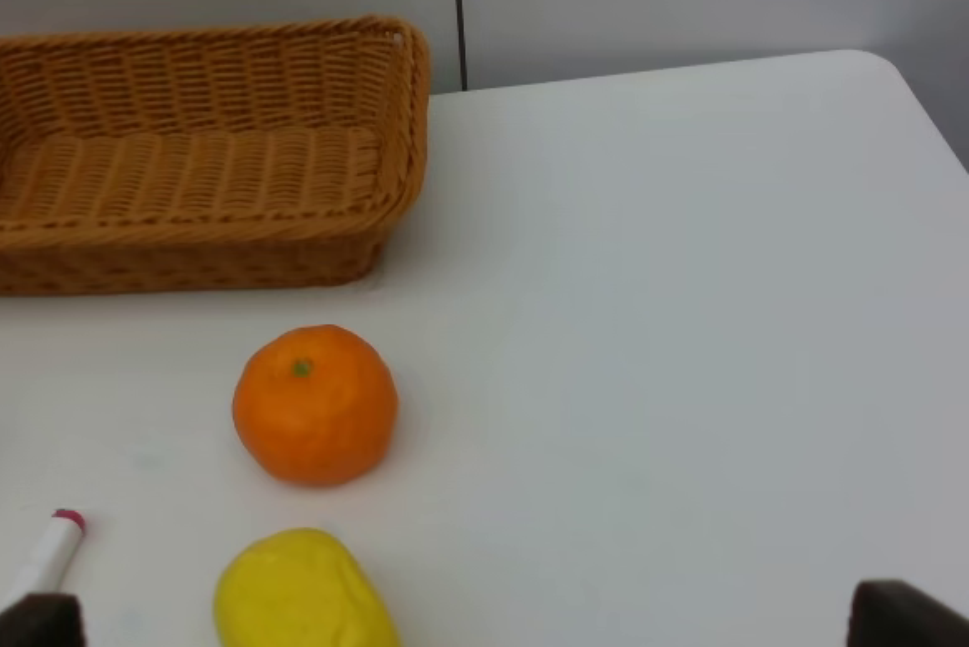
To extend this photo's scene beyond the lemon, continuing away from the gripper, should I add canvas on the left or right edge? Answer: left
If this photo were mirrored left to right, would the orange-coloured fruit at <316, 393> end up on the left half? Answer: no
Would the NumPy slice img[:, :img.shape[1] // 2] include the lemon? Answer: yes
